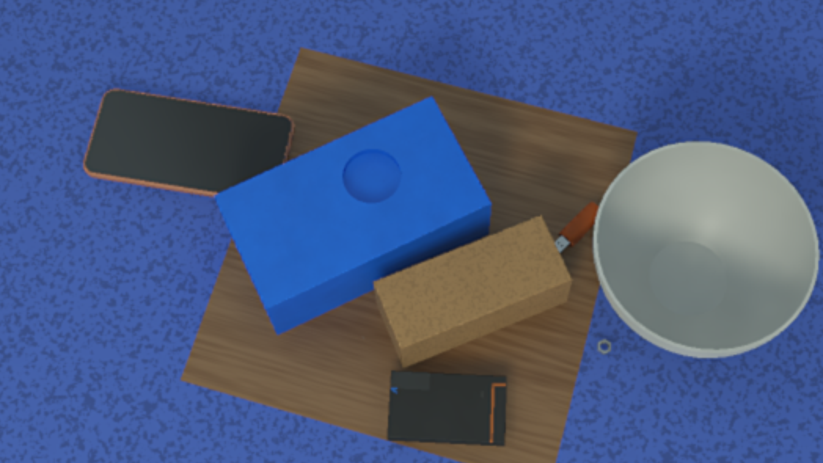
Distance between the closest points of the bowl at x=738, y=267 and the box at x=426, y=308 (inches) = 0.7
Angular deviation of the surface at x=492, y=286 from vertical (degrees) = 90
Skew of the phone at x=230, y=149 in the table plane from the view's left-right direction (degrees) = 10
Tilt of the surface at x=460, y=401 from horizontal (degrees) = 0
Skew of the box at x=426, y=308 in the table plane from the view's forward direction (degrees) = 72
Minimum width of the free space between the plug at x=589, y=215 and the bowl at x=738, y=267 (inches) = 1.1
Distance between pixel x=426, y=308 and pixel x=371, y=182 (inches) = 4.1
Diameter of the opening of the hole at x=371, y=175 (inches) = 1.7
